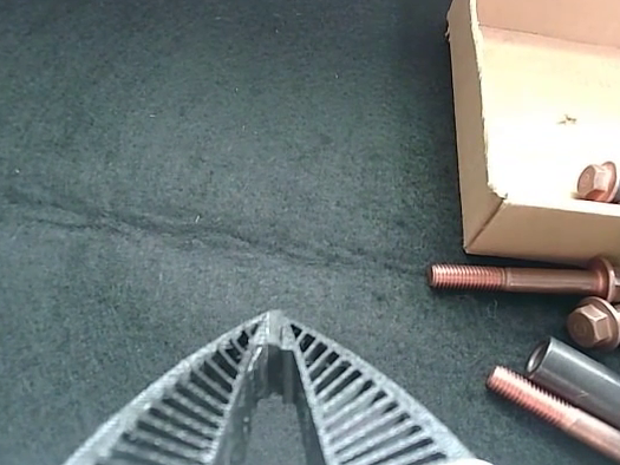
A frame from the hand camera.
### whats closer to the camera point (96, 263) or point (334, 30)
[A] point (334, 30) [B] point (96, 263)
B

### Between point (38, 310) and point (376, 460), which is nearer the lens?
[A] point (38, 310) [B] point (376, 460)
B

### Which would the camera see as farther away: point (519, 197) or point (459, 74)?
[A] point (459, 74) [B] point (519, 197)
A

### Taking depth into account, what's the distance between point (459, 74) and point (38, 310)?
[A] 20.3 cm [B] 13.7 cm
A

### Depth to point (18, 148), please.
[A] 15.6 cm [B] 35.6 cm [C] 23.6 cm [D] 10.3 cm
C

### In three-dimensional space, how far apart are point (376, 460) and point (334, 30)?
[A] 38.2 cm [B] 25.0 cm
B

### How much is the distance from point (18, 148) to point (519, 197)?
[A] 14.0 cm [B] 20.5 cm
B

